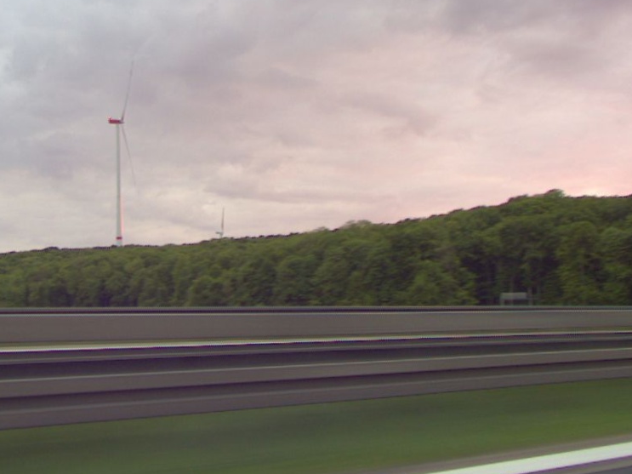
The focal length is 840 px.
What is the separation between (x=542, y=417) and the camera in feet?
29.6

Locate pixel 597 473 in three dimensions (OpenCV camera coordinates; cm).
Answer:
(213, 178, 704)

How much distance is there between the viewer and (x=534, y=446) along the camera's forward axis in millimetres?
7968

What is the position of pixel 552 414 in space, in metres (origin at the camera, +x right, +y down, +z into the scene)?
(2.32, 1.75, 9.12)

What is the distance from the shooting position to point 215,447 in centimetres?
624

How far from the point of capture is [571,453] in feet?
25.3

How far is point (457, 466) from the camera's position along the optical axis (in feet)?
22.4

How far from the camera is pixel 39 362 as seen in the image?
24.3ft

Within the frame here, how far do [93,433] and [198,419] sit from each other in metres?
1.03

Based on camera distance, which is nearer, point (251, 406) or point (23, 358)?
point (251, 406)

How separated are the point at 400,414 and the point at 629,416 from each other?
2.53m

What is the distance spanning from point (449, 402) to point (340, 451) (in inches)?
91.6

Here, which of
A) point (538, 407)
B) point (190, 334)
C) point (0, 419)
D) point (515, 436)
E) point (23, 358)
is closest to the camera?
point (0, 419)

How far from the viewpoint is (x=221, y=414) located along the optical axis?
24.3 feet

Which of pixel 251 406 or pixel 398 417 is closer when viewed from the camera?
pixel 251 406

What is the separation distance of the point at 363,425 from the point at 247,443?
1.39 m

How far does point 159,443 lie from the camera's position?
6.53m

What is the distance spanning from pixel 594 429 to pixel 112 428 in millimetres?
5026

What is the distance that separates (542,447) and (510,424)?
607mm

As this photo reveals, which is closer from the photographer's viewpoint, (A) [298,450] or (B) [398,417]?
(A) [298,450]

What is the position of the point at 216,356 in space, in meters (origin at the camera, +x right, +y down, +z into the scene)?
(-1.08, 1.23, 8.97)

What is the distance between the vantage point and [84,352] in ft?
26.6

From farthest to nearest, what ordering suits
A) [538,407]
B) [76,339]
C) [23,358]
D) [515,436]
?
[538,407], [515,436], [23,358], [76,339]
